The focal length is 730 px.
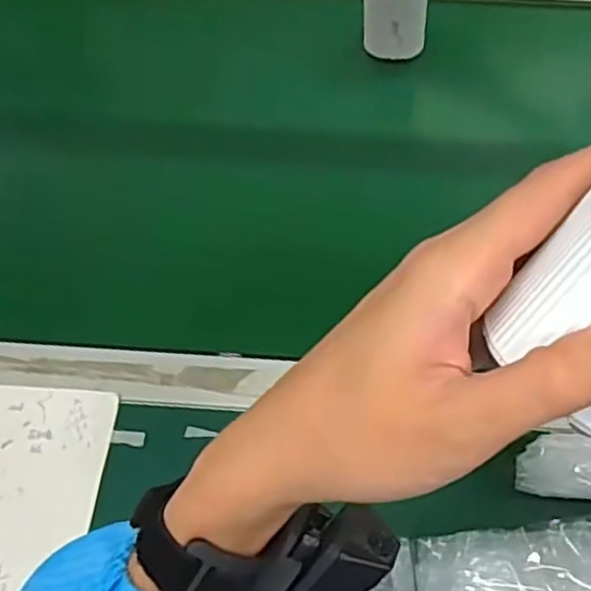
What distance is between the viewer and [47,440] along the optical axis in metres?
0.505

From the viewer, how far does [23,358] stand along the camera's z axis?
55.4 cm

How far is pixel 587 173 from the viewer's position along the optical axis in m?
0.224

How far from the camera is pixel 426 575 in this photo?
0.412 metres

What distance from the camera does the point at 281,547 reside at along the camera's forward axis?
271 millimetres

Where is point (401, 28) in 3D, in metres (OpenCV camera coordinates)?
(0.096, -0.226, 0.671)

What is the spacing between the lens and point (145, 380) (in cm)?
52.0

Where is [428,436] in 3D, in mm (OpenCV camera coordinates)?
(39, 41, 204)

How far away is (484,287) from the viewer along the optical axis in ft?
0.717

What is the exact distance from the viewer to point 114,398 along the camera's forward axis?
1.700 feet

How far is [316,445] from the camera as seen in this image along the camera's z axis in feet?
0.731
